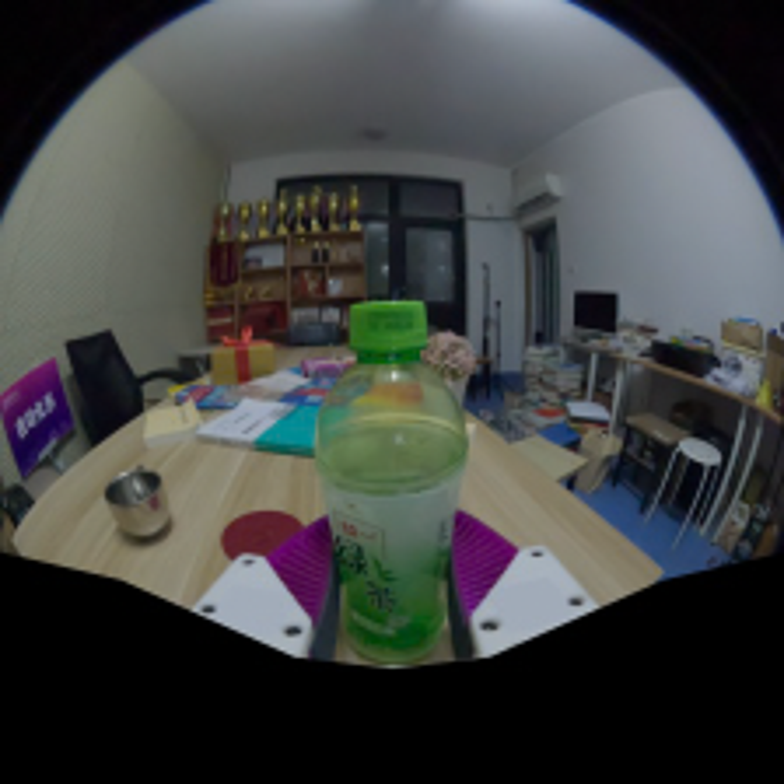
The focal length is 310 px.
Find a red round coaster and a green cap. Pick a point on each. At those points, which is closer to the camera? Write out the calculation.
Red round coaster: at (264, 537), depth ≈ 25.0 cm
Green cap: at (390, 330), depth ≈ 9.6 cm
Compare the depths: 9.6 < 25.0
Closer: green cap
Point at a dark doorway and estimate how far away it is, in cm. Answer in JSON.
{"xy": [428, 267], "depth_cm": 337.1}
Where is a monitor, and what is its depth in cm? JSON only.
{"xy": [600, 313], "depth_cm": 203.1}
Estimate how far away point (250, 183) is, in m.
2.769
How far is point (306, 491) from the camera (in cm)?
33.8
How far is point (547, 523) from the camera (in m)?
0.270
